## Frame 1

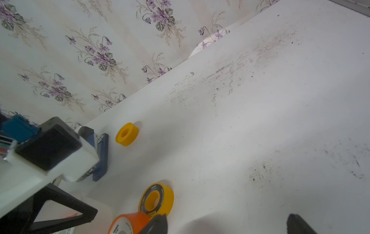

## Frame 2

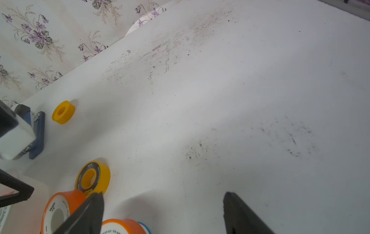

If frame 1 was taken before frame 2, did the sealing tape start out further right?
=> yes
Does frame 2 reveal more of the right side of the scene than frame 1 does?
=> yes
